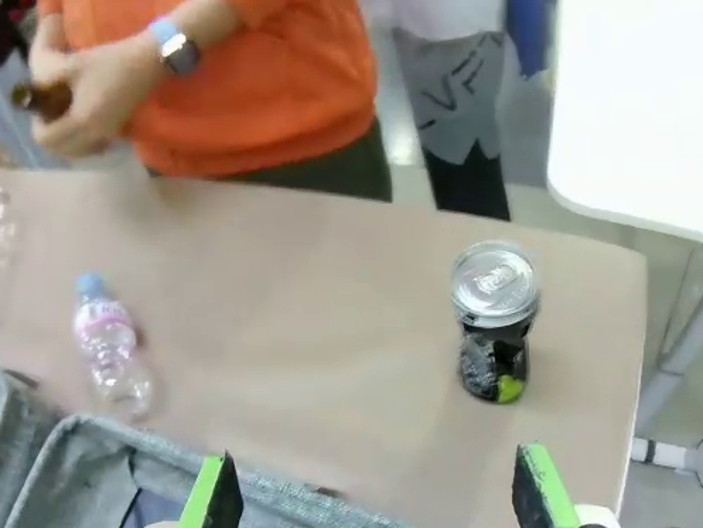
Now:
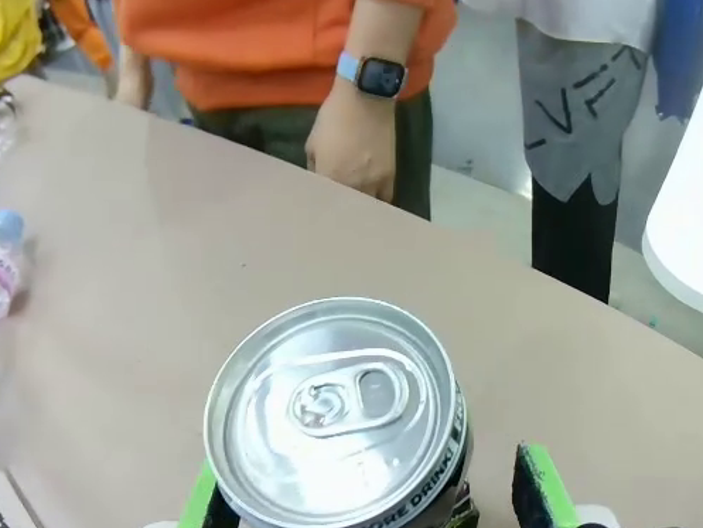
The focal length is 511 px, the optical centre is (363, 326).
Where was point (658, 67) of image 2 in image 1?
[514, 40]
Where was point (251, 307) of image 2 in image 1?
[336, 285]
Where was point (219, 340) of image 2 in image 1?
[327, 309]
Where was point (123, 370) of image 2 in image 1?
[267, 349]
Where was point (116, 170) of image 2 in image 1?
[156, 225]
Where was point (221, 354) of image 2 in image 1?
[333, 317]
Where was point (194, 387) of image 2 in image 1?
[327, 340]
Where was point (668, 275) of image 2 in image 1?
[569, 200]
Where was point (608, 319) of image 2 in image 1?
[545, 233]
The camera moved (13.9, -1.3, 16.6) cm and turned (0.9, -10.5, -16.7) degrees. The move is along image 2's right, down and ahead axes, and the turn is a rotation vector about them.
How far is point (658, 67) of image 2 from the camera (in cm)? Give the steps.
Match in image 1: (514, 40)
Lens distortion: too large to triangulate
Depth ≈ 67.0 cm
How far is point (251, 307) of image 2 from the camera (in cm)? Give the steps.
Match in image 1: (336, 285)
Lens distortion: small
With the camera's turn undone = (336, 285) rotated by (-0.9, 10.5, 16.7) degrees = (441, 300)
Disparity in x = 441 − 251 = 190 px
Pixels from centre = 441 − 363 = 78 px
Depth = (focal length × move right − pixels from centre × move ahead) / disparity = (511 × 13.9 − 78 × 16.6) / 190 = (7102.9 − 1294.8) / 190 = 5808.1 / 190 = 30.6 cm
